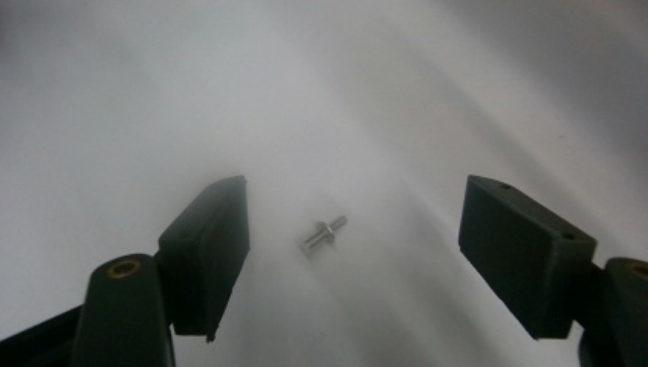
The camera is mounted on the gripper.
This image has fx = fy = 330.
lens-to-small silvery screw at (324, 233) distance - 122 mm
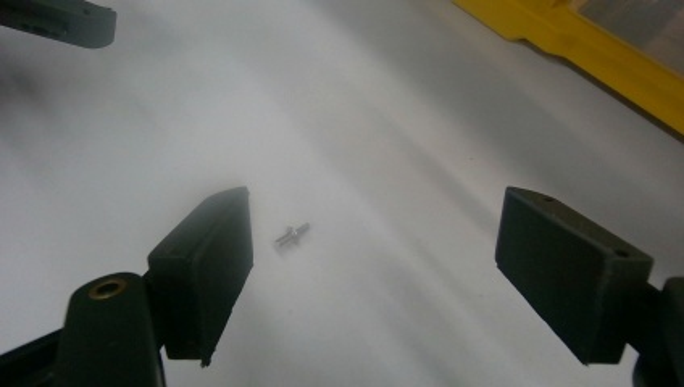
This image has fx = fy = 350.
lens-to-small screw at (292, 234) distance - 170 mm
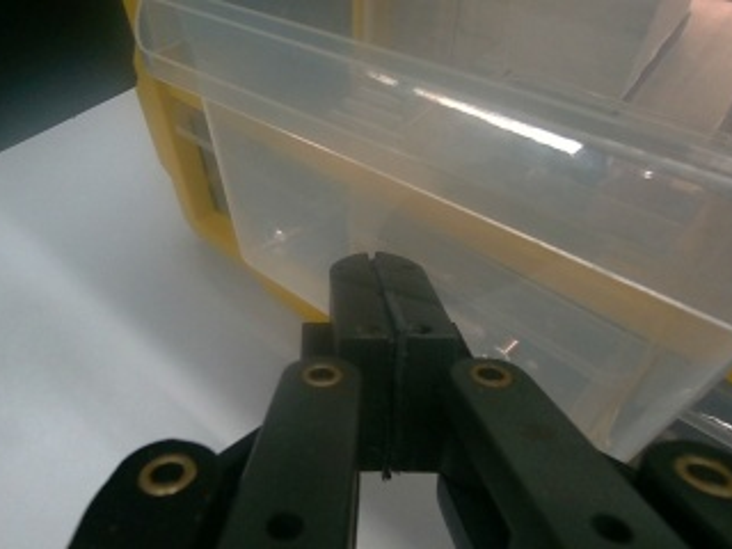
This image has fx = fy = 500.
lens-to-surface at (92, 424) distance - 243 mm
